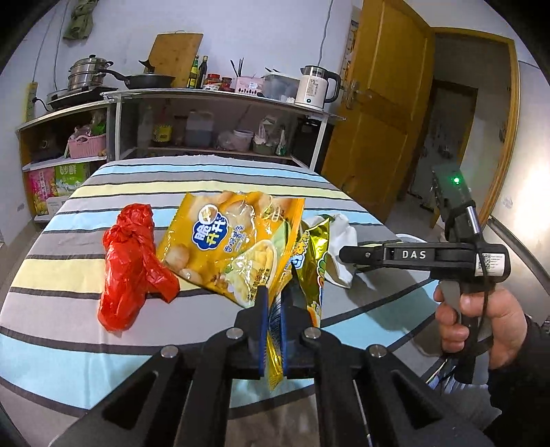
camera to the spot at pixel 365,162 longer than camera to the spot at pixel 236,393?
yes
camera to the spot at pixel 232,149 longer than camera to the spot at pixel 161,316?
yes
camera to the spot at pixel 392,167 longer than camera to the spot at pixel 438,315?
yes
